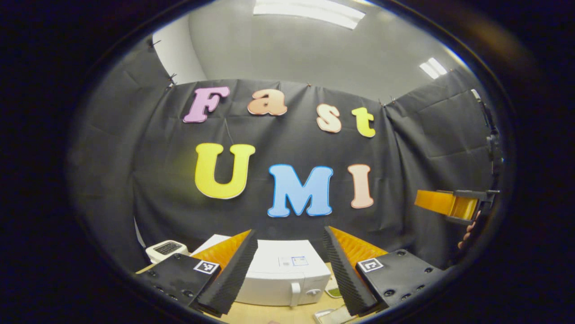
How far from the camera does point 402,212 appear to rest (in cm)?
72.8

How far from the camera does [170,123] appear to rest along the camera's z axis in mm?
700

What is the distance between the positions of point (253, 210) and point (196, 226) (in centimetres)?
34.5

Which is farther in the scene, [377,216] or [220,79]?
[220,79]

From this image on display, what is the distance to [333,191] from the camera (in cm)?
79.2

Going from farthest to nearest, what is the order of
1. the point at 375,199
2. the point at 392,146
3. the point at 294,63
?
the point at 294,63
the point at 392,146
the point at 375,199

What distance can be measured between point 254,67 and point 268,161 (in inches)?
78.94

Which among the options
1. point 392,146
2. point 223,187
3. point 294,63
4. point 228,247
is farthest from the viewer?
point 294,63

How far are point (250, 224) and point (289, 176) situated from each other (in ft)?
1.19

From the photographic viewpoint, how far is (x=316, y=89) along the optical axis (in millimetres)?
980

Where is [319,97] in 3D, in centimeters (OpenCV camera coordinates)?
(24.1, -57.6, 95.8)

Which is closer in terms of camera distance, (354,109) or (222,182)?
(222,182)

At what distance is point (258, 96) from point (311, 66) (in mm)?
1542

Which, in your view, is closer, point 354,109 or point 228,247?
point 228,247

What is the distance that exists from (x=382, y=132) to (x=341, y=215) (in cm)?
82.0

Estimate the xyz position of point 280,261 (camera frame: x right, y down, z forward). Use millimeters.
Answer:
(-23, 362, 372)

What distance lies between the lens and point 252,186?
0.73 meters

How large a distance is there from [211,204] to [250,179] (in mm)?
265

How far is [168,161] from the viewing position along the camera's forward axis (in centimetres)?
64.3

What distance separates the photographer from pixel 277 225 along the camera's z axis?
0.69 metres

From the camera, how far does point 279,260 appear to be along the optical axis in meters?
0.38

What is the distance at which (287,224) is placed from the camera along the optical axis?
0.71 m

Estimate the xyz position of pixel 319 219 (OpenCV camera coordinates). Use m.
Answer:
(0.179, 0.346, 0.739)
